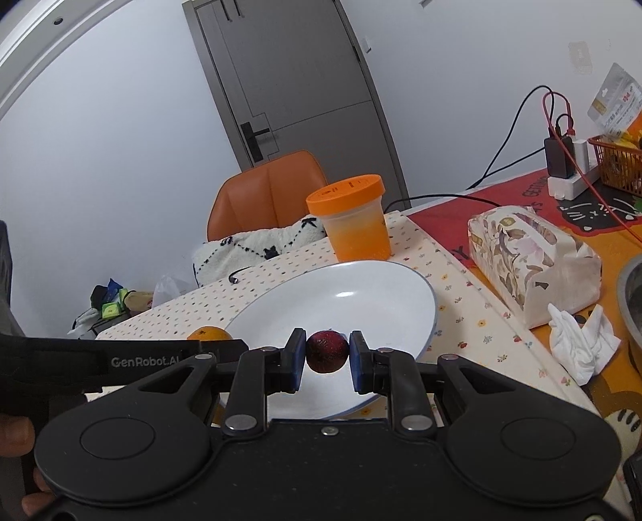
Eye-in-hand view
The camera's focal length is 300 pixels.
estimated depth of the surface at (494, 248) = 237 mm.
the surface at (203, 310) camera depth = 438 mm.
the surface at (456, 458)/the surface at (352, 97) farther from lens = The surface at (352, 97).
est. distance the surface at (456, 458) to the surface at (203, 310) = 454 mm.
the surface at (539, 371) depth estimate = 155 mm.
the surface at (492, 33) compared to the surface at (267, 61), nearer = The surface at (492, 33).
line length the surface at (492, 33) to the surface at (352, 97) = 1061 mm.
